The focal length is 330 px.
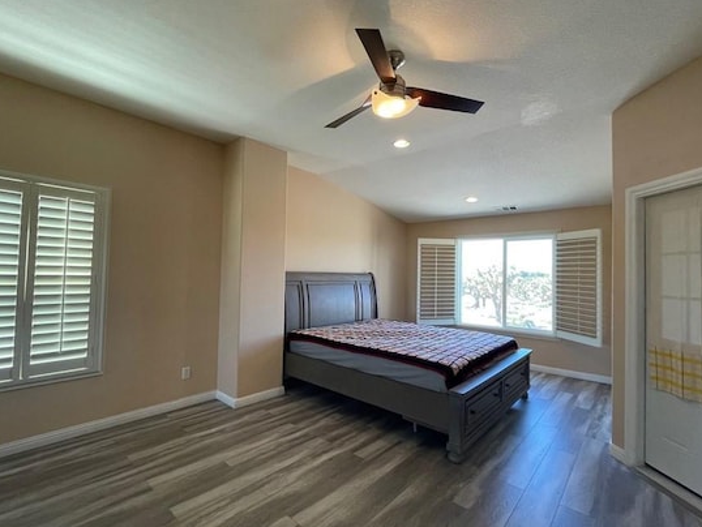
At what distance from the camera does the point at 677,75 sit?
2216 millimetres

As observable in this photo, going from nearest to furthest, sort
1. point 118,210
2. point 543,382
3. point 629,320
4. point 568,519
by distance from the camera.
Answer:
point 568,519, point 629,320, point 118,210, point 543,382

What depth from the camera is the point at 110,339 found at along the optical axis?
303cm

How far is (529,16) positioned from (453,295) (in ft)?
15.6

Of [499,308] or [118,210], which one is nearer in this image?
[118,210]

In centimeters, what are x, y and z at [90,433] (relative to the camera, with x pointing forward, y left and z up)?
(290, 225, -147)

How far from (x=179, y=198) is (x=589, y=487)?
4.26m

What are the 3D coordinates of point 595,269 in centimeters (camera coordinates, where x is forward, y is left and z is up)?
(448, -330, -8)

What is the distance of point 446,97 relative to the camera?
203cm

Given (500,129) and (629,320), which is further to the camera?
(500,129)

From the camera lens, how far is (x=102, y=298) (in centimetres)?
298

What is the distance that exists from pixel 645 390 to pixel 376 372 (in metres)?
2.09

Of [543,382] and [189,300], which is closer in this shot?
[189,300]

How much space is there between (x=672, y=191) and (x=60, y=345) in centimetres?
481

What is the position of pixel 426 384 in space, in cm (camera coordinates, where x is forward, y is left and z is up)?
(284, -64, -103)

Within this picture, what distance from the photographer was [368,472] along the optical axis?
8.01 ft

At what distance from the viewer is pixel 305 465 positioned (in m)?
2.52

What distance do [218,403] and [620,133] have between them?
14.8 ft

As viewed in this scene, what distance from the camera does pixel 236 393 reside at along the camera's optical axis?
3523 mm

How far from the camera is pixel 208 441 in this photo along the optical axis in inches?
111

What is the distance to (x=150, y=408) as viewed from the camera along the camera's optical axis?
327 centimetres

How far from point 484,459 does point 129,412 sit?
10.4 ft

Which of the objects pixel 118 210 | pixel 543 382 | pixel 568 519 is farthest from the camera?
pixel 543 382
